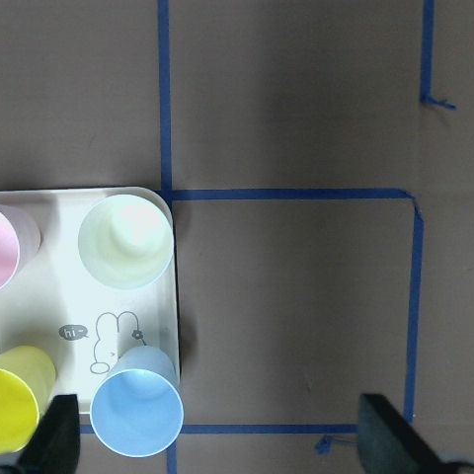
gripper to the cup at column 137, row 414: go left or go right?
Hmm, left.

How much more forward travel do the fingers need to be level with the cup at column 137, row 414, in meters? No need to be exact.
0.25m along the approach axis.

